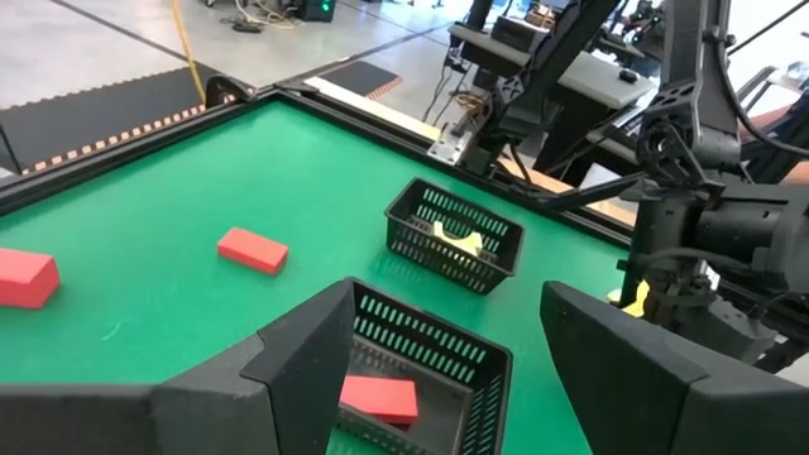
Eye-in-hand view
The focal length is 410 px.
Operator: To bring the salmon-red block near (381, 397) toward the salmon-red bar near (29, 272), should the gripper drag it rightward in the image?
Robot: no
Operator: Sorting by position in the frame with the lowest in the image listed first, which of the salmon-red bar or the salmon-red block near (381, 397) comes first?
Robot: the salmon-red block
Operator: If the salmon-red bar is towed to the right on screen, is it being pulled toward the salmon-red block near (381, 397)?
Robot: yes
